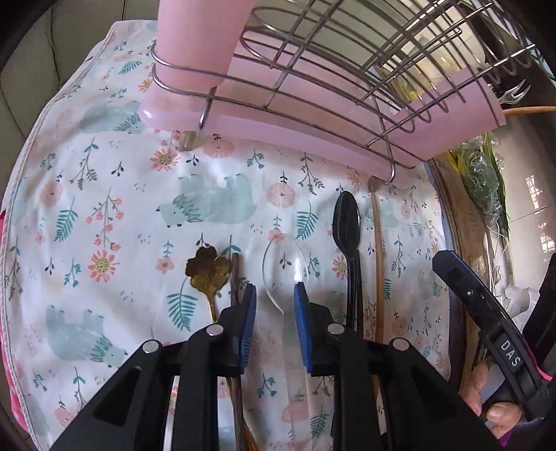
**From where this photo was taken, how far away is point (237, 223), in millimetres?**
Approximately 140 mm.

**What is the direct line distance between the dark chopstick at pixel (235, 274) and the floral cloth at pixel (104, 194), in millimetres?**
Approximately 105 mm.

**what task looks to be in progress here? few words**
Sorting utensils by a rack

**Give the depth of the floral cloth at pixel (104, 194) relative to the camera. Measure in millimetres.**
Approximately 105 mm.

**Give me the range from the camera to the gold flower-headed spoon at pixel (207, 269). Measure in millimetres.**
Approximately 125 mm.

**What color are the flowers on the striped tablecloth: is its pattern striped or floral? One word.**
Floral

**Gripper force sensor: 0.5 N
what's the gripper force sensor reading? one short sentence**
The gripper force sensor reads 0.5 N.

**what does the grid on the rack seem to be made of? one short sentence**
It looks like metal wire.

